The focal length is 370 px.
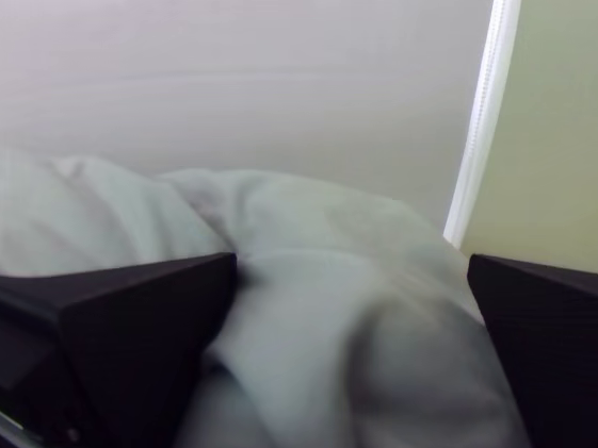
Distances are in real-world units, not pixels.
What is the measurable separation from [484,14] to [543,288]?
405mm

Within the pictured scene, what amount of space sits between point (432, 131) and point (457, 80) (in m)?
0.071

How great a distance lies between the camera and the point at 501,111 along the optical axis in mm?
379

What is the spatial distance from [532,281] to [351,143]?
32.9 cm

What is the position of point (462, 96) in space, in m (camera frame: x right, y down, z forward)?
(0.197, -0.154, 0.394)

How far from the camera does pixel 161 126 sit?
0.316 metres

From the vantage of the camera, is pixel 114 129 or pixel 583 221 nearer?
pixel 114 129

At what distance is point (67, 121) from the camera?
0.965ft

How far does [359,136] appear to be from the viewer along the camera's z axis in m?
0.381

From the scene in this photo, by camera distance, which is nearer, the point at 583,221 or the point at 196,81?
the point at 196,81

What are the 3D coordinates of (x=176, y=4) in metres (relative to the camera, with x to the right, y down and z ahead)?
(-0.113, -0.180, 0.260)

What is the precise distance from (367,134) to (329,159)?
4.9 centimetres

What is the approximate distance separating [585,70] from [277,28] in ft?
1.318

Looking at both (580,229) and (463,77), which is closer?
(463,77)

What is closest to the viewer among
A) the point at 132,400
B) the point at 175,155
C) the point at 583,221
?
the point at 132,400

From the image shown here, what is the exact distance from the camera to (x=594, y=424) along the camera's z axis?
0.151ft

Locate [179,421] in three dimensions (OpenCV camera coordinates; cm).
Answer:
(-3.2, 5.1, 8.0)

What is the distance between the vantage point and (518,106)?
372mm

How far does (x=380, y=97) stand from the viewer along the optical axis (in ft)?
1.190

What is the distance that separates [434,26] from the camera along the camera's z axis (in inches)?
12.89

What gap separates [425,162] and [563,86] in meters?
0.216

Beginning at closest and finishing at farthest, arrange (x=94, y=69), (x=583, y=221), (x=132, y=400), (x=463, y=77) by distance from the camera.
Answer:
(x=132, y=400) < (x=94, y=69) < (x=463, y=77) < (x=583, y=221)

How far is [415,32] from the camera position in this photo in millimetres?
327
